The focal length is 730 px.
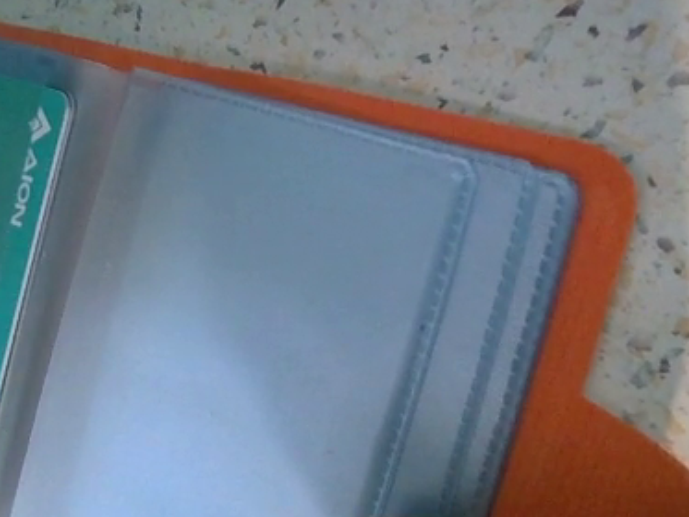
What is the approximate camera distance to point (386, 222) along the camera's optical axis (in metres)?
0.093

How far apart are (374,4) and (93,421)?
0.245 feet

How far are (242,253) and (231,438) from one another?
2.6cm

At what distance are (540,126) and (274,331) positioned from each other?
4.5 centimetres

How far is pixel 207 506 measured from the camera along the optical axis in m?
0.101

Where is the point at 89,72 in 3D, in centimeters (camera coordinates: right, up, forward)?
(-3.9, 2.9, 11.6)

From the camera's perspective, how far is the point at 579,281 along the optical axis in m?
0.087

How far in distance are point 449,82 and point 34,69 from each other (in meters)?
0.067

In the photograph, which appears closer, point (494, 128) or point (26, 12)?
point (494, 128)

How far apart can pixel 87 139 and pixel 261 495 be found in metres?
0.060

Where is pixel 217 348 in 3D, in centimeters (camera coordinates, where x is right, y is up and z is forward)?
(-1.8, -1.3, 10.2)

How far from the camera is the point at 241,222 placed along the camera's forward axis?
102mm

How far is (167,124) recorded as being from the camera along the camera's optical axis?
0.355ft

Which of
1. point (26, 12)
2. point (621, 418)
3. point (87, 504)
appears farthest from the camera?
point (26, 12)

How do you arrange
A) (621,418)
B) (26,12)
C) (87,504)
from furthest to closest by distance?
(26,12) > (87,504) > (621,418)

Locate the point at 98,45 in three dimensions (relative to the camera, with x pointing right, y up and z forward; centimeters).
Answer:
(-4.3, 3.7, 13.0)

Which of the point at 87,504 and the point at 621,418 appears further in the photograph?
the point at 87,504

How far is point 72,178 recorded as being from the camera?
0.114 metres

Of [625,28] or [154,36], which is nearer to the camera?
[625,28]

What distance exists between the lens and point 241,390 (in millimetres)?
100

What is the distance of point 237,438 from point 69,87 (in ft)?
0.198

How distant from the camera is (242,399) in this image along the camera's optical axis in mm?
100

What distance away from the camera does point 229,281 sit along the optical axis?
10.2 centimetres
